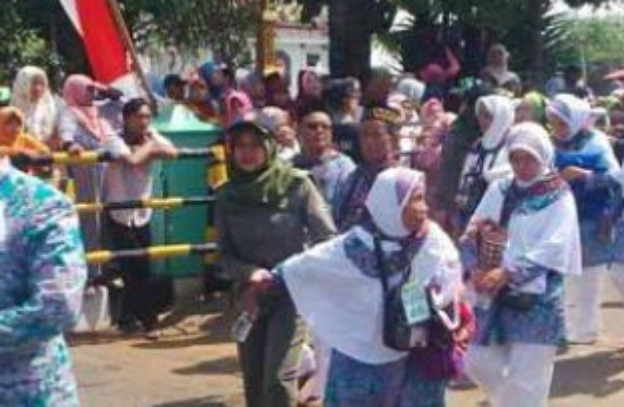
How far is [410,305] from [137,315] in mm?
5355

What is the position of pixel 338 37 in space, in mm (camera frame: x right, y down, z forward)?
(279, -1746, 14622)

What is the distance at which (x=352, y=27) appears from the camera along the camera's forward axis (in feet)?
47.6

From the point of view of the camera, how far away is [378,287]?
6.09 meters

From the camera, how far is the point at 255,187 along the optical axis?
660 cm

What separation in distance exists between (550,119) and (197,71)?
21.7 feet

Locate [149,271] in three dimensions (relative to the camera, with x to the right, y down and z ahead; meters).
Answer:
(-1.28, 0.54, 10.99)

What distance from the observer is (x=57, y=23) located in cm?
1654

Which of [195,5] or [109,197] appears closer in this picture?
[109,197]

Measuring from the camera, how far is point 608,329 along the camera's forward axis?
10661 mm

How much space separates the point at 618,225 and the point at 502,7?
5.00 meters

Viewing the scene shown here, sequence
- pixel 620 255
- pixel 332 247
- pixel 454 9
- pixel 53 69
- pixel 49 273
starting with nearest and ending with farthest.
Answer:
pixel 49 273 → pixel 332 247 → pixel 620 255 → pixel 454 9 → pixel 53 69

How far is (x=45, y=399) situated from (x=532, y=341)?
3164 millimetres

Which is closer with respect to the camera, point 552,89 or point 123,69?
point 123,69

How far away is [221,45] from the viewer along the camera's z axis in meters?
22.9

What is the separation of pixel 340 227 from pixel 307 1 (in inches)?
277

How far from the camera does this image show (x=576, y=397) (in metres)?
8.45

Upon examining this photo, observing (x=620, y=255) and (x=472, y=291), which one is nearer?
(x=472, y=291)

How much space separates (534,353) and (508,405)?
334 millimetres

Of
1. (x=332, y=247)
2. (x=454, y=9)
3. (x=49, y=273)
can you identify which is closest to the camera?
(x=49, y=273)

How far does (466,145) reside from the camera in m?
9.82

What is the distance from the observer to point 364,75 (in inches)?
560

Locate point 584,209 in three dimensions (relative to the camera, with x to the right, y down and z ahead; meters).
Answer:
(1.87, 0.04, 9.38)
